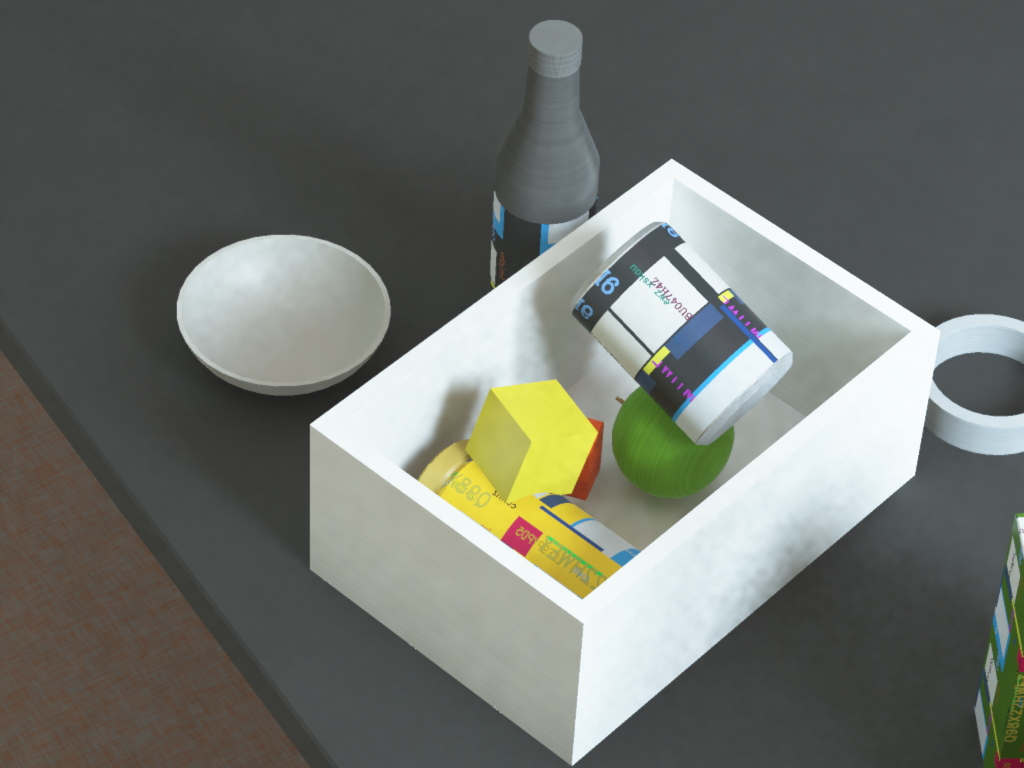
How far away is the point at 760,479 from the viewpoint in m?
1.976

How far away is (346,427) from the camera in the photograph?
1.998 meters

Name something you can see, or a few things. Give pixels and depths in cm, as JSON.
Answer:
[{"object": "can", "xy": [681, 332], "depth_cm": 201.3}, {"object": "cube", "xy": [531, 440], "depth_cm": 199.6}]

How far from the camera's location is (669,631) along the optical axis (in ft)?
6.533

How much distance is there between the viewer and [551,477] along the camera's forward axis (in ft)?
6.651

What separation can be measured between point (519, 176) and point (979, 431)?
0.311 metres

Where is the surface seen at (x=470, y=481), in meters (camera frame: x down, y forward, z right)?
(0.054, 2.034, -0.023)

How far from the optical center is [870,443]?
6.784 ft

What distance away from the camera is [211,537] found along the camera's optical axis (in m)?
2.090

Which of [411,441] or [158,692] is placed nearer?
[411,441]

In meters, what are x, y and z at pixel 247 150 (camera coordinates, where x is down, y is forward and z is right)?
(-0.147, 2.314, -0.167)

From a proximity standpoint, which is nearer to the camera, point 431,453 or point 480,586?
point 480,586

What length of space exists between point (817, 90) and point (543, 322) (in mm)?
357

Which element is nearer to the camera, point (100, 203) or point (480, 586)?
point (480, 586)

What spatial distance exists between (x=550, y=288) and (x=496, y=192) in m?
0.072

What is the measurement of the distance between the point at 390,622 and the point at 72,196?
1.311ft

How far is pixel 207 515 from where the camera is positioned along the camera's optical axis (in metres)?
2.101

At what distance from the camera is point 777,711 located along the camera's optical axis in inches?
79.48
